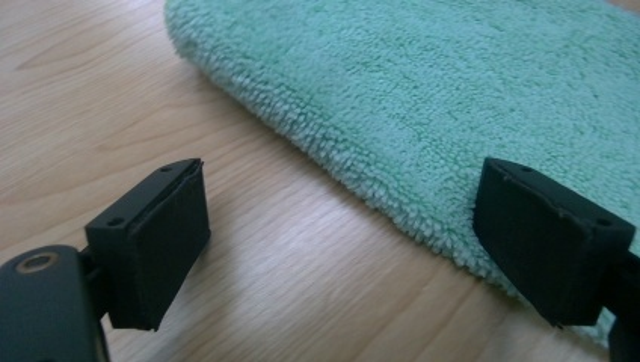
(1) Seen from the camera, which is farther off, the point at (600, 47) or the point at (630, 186)?
Solution: point at (600, 47)
(2) Seen from the camera, which is farther off, the point at (113, 220) or the point at (402, 136)?
Solution: point at (402, 136)
(3) Please report the distance between the lens and the point at (350, 186). Report lengths in cm. Number only.
Solution: 10.0
(4) Let me know the depth of the point at (160, 335). Report lengths in cm. Number only.
Solution: 8.8
